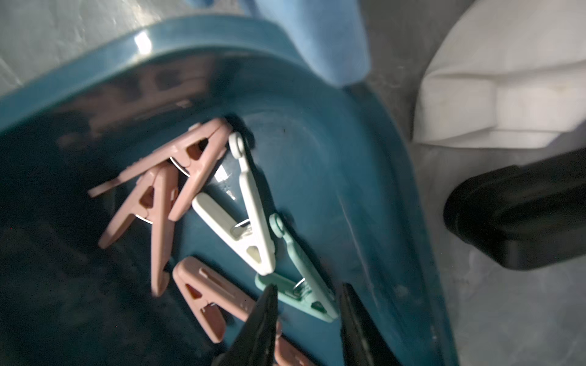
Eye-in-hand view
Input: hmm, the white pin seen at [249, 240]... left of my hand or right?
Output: left
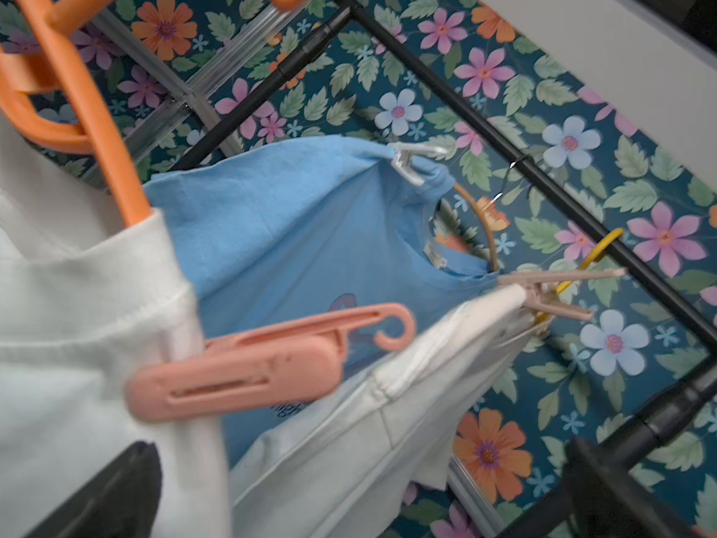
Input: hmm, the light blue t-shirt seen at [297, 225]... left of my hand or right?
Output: left
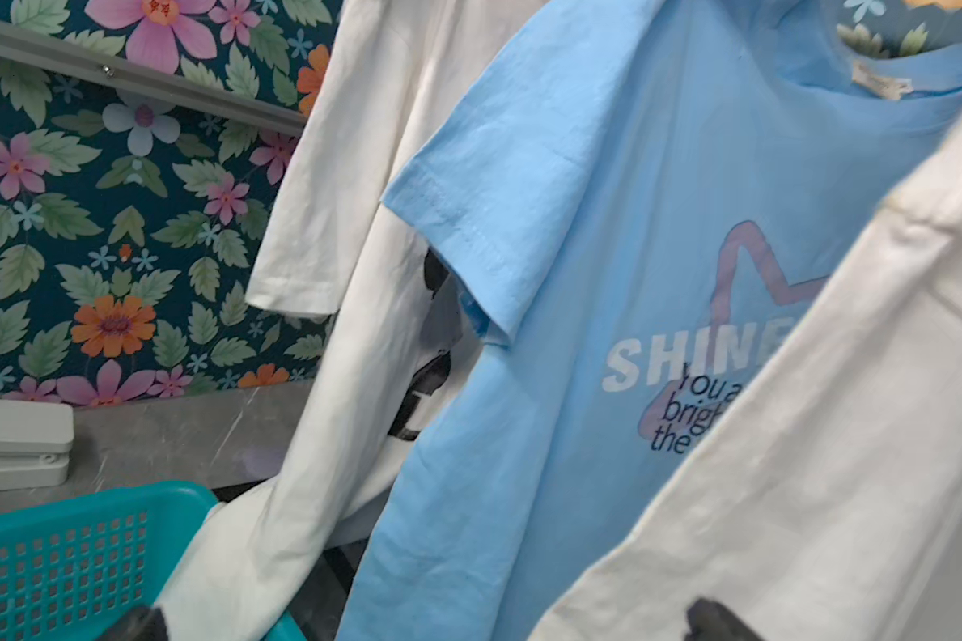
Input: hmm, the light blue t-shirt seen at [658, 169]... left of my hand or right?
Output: right
